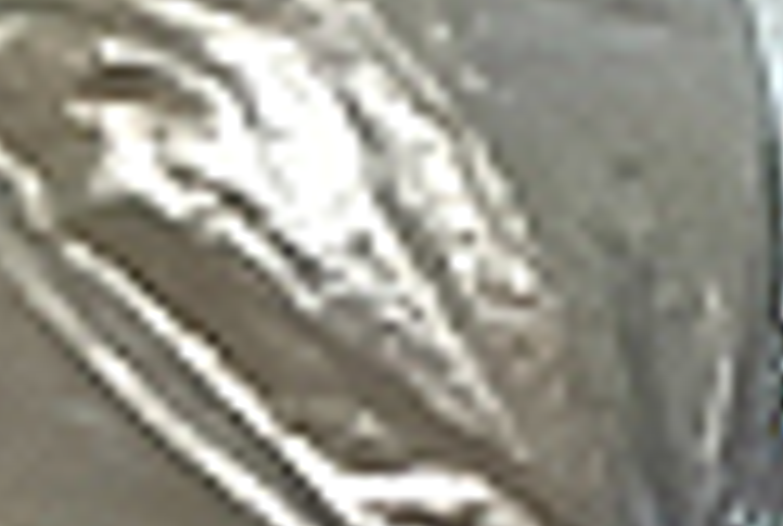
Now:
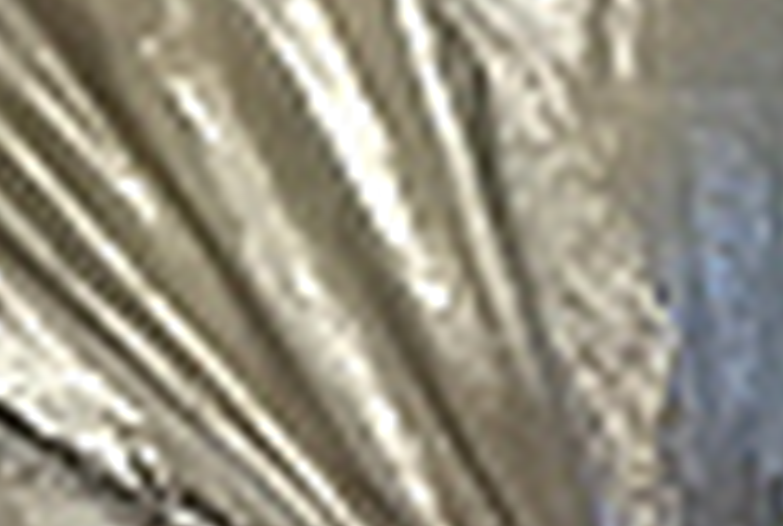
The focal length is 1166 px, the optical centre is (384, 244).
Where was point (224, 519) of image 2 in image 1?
out of view
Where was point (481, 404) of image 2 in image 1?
out of view
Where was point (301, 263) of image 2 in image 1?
out of view
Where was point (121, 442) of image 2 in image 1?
out of view
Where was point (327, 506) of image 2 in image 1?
out of view
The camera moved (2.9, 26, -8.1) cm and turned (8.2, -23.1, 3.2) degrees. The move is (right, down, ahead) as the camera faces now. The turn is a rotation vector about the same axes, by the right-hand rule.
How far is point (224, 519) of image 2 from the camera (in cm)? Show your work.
In image 1: out of view, so can't triangulate
Estimated depth ≈ 13.1 cm
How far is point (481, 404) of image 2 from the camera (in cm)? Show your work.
In image 1: out of view, so can't triangulate
Estimated depth ≈ 12.7 cm
